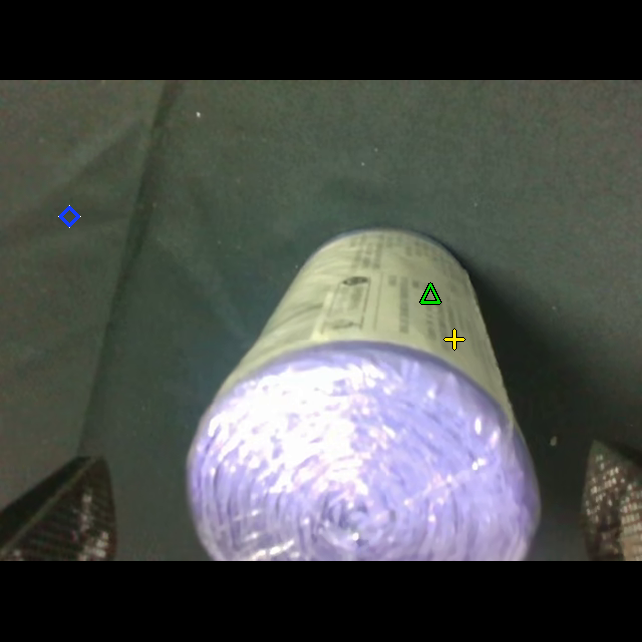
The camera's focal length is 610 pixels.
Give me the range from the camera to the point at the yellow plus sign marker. 0.119 meters
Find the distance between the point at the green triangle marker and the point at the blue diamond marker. 0.144 meters
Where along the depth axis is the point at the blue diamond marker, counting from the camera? 0.221 meters
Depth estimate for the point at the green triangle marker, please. 0.140 meters
